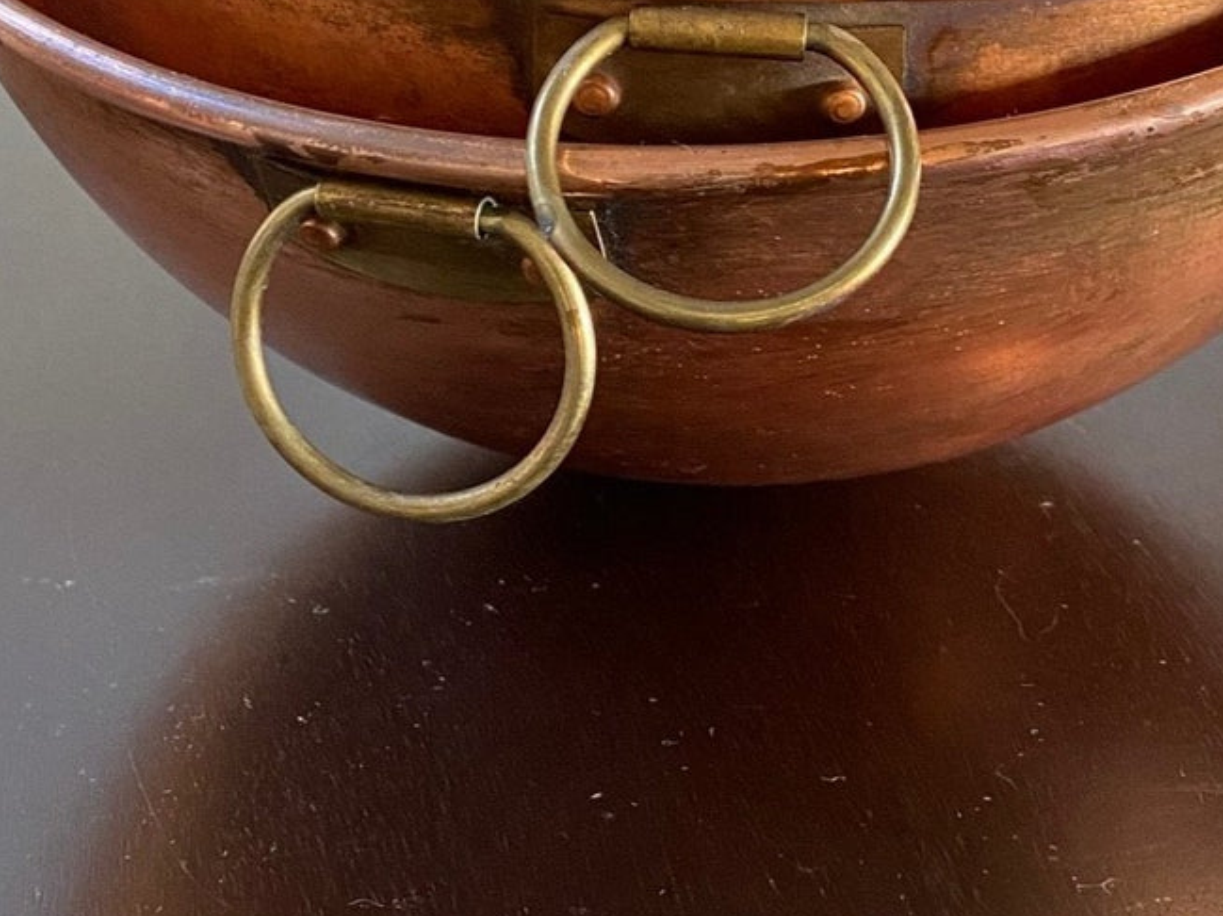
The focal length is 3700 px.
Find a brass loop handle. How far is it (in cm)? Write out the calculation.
Position in the image: (724, 42)
Edge pixels: (524, 142), (922, 168)
Size in pixels = sqrt((922 - 524)^2 + (168 - 142)^2) = 399 px
Actual size ≈ 4.2 cm
Distance = focal length * actual size / size in pixels = 3700 * 4.2 / 399 = 38.9 cm
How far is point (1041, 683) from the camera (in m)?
0.466
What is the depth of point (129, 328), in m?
0.572
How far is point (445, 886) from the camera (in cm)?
42.6
